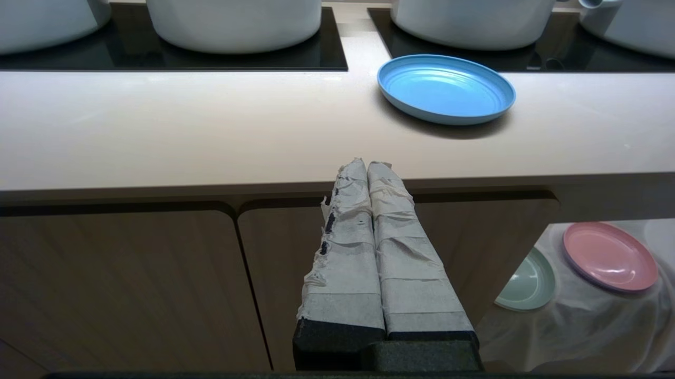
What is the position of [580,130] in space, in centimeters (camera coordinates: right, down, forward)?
(32.9, -8.6, 46.5)

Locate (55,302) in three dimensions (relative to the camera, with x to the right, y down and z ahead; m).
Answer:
(-0.399, 0.153, 0.477)

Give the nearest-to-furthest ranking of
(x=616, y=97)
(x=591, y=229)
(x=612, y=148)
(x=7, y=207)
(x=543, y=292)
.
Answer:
(x=7, y=207) < (x=612, y=148) < (x=616, y=97) < (x=543, y=292) < (x=591, y=229)

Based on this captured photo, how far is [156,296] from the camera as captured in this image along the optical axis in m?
0.48

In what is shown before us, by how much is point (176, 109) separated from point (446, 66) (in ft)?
1.37

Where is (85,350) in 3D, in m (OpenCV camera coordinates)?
(-0.433, 0.267, 0.579)

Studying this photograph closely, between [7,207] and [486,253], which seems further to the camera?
[486,253]

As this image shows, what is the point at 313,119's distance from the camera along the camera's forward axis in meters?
0.46

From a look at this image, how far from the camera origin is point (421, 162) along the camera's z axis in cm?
40.0

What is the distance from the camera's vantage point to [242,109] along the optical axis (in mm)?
469

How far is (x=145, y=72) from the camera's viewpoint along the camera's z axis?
0.54 meters

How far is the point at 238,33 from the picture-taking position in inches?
21.57

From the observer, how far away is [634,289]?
29.04 inches

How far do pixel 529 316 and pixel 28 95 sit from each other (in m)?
0.95

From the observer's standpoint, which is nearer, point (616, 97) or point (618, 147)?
point (618, 147)

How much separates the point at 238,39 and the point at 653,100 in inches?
26.42

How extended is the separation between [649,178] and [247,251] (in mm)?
497

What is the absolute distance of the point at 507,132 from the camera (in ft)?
1.48

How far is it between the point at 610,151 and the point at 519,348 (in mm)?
515

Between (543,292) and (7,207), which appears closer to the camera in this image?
(7,207)

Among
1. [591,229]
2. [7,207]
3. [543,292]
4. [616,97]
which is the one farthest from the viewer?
[591,229]

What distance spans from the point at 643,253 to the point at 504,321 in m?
0.40

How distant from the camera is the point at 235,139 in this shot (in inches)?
16.46
